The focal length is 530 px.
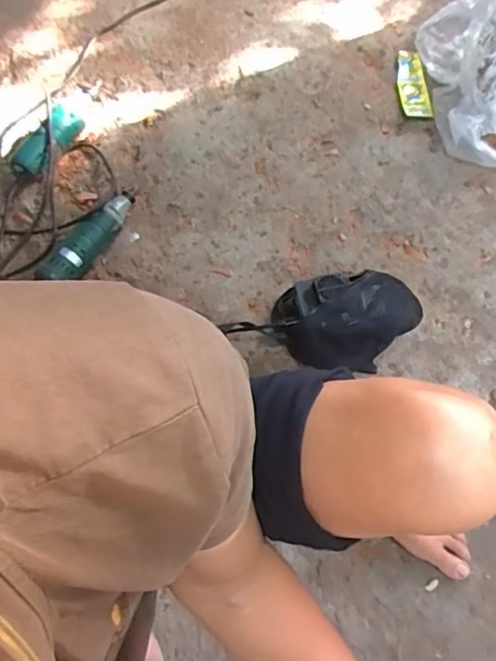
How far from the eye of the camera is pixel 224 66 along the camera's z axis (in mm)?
950

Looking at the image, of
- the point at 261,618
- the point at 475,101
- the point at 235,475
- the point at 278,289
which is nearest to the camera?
the point at 235,475

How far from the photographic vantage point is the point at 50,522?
0.195 metres

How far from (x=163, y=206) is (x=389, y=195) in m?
0.371

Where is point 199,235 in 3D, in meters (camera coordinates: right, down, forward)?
(-0.074, -0.150, 0.841)

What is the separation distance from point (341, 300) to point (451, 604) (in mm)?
400

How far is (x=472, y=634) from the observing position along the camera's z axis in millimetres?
617

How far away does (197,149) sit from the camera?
89.6 centimetres

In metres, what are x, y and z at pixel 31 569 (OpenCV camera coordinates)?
(-0.074, 0.083, 0.189)

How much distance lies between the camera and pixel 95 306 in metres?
0.207

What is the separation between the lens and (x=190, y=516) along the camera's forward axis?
23.3 centimetres

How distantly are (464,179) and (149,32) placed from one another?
608 mm

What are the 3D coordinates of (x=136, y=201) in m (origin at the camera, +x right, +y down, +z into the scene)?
(-0.171, -0.202, 0.843)

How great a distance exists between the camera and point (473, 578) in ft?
2.109

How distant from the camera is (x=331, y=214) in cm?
86.2

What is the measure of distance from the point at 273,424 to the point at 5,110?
2.550 feet

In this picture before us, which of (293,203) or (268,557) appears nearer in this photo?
(268,557)

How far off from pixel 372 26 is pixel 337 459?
99.8cm

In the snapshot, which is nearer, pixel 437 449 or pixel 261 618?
pixel 437 449

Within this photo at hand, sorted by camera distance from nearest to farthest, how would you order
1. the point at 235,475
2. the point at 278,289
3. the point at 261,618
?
the point at 235,475
the point at 261,618
the point at 278,289

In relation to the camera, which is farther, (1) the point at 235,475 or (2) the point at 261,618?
(2) the point at 261,618

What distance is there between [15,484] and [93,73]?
2.923ft

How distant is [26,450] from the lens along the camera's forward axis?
0.581ft
